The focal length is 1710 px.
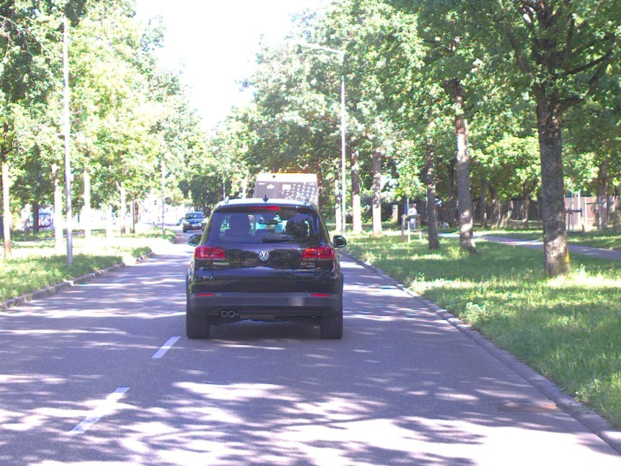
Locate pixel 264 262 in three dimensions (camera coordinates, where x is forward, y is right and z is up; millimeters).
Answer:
(18965, -510, -324)

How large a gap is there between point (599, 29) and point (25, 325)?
1280 cm

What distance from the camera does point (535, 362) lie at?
54.8ft

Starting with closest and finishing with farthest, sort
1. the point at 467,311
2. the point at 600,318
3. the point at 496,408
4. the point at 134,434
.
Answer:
the point at 134,434
the point at 496,408
the point at 600,318
the point at 467,311

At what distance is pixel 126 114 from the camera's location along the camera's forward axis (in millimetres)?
61533

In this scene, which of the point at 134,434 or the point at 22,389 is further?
the point at 22,389

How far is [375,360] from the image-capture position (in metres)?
17.6

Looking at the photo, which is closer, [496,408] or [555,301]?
[496,408]

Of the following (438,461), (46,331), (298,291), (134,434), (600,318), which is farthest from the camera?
(46,331)

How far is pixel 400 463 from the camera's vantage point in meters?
10.4

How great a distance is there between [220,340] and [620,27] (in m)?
12.1

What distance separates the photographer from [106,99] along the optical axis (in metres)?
60.1

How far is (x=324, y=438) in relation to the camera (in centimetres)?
1158

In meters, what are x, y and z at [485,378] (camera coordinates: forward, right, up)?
(15.67, 1.60, -1.32)

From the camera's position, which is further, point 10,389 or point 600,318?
point 600,318

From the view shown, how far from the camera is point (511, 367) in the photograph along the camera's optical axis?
16764 millimetres

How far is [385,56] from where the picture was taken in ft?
155

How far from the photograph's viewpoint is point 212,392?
14.5m

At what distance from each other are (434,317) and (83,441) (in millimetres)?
13679

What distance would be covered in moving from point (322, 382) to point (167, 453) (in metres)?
4.50

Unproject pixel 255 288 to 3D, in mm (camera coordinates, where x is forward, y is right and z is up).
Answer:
(18806, -605, -602)

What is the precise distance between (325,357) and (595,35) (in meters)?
14.3

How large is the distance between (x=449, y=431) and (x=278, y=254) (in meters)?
7.05
